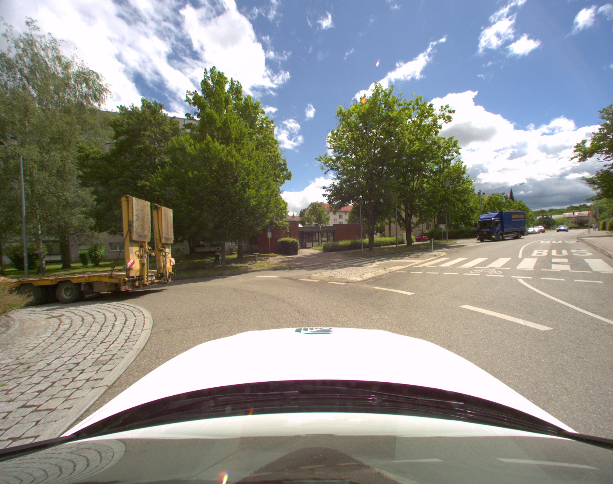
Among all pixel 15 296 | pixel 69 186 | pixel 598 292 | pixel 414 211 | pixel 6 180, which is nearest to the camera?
pixel 15 296

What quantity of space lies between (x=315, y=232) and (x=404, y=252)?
15.2m

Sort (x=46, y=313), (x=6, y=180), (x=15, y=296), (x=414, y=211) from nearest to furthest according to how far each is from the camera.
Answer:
(x=15, y=296) < (x=46, y=313) < (x=6, y=180) < (x=414, y=211)

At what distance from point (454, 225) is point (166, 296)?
6375 centimetres

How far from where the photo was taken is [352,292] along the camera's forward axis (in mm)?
6929

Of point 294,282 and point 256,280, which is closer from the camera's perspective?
point 294,282

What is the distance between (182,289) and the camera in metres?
9.57

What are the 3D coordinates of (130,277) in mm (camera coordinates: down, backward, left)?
(1223, -7719, 6067)

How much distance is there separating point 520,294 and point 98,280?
12.4 m

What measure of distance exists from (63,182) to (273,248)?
19.4 meters

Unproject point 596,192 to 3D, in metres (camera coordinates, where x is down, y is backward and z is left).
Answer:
(-5.79, -28.24, -35.12)

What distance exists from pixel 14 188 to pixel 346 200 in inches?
985

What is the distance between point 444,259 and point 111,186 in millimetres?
22350

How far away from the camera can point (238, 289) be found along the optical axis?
849cm

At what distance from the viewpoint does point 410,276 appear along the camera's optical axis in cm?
920

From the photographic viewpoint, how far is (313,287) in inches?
319

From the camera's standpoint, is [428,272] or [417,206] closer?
[428,272]

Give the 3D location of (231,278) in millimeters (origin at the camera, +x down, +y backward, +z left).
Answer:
(1996, -12120, 4187)

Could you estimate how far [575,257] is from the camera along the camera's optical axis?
11056mm

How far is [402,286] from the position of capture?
7.38 meters

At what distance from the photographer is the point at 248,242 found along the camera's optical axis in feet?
137

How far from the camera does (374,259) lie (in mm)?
17510

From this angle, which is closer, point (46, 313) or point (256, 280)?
point (46, 313)
